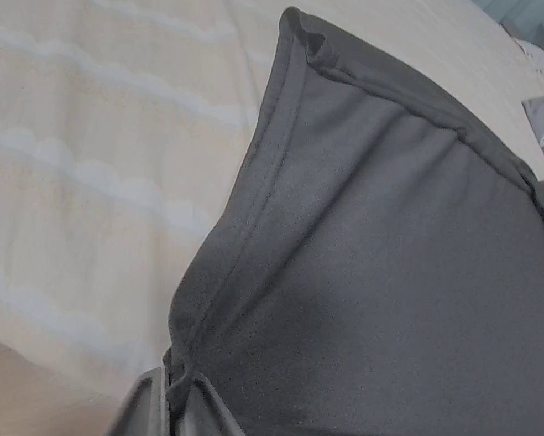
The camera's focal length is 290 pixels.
| farther of the spot at pixel (314, 338) and the spot at pixel (395, 15) | spot at pixel (395, 15) |
| nearest to cam (the spot at pixel (322, 2)|the spot at pixel (302, 101)) | spot at pixel (302, 101) |
| proximity winner the spot at pixel (238, 244) vs the spot at pixel (42, 387) | spot at pixel (238, 244) |
| depth at the spot at pixel (206, 187) (centimetres) | 15.8 |
| 3D dist the spot at pixel (302, 101) to the spot at pixel (238, 244) (centimetres) | 11.6 |
| the spot at pixel (322, 2) → the spot at pixel (42, 387) length (centimetres) | 73.4 |
